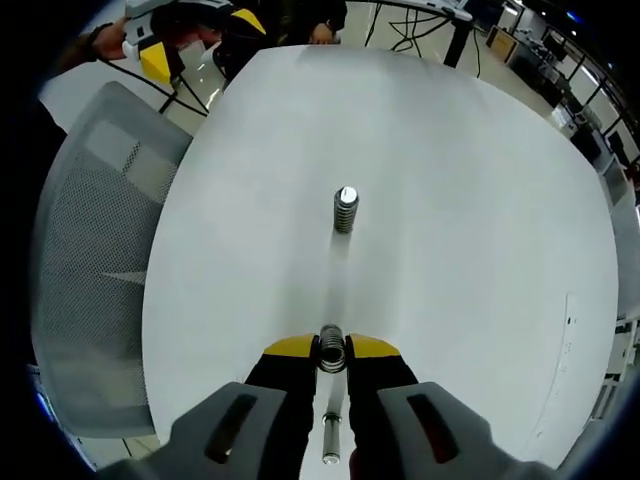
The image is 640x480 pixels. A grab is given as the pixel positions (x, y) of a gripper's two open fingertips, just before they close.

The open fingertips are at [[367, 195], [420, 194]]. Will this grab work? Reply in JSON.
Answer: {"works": false, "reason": "misses"}

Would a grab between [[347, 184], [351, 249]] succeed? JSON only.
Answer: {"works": true}

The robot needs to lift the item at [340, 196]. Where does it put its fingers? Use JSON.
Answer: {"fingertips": [[314, 215], [374, 213]]}

